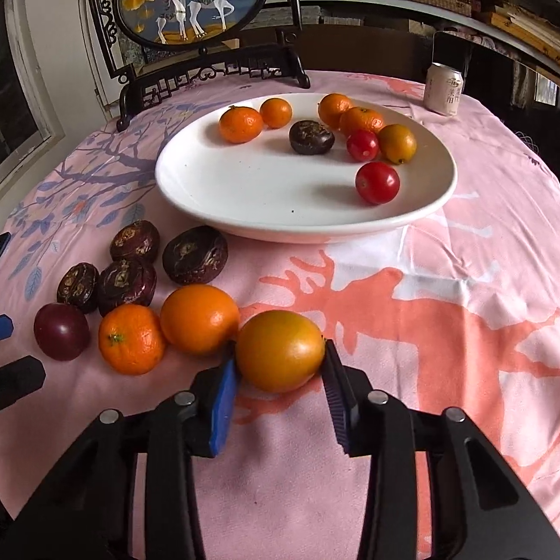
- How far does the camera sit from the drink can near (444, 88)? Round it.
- Depth: 28 centimeters.
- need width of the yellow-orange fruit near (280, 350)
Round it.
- Something like 4 centimeters.
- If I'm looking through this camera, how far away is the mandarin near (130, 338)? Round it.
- Depth: 11 centimeters.
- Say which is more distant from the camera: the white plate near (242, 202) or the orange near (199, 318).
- The white plate, by depth.
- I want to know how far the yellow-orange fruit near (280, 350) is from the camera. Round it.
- Looks like 10 centimeters.
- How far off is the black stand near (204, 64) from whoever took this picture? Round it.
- I'd estimate 38 centimeters.
